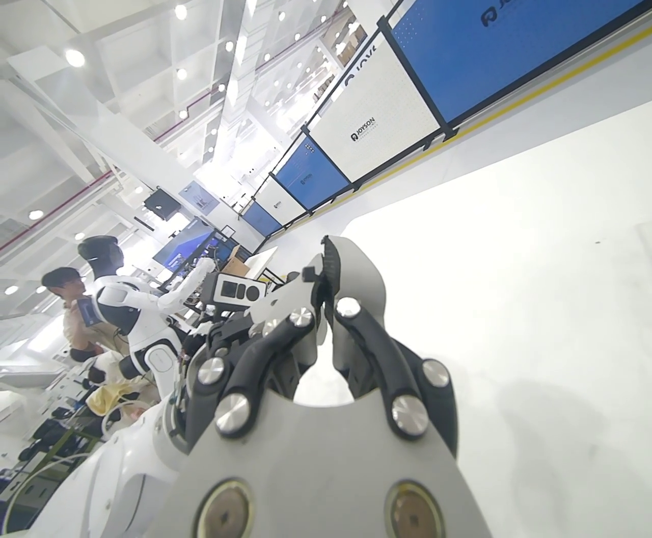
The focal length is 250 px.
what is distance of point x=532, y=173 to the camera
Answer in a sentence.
The camera is 0.33 m from point x=532, y=173.

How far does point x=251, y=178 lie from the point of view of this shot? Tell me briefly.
About 5.47 m from the camera.

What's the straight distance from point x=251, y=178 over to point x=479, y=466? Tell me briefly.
Roughly 6.02 m in a straight line.

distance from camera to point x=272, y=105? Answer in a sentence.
I'd estimate 5.33 m.

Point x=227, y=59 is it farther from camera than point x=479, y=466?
Yep.

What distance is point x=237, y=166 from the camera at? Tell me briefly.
5.51 m, roughly.

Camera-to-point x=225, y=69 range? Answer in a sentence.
I'd estimate 4.88 m.

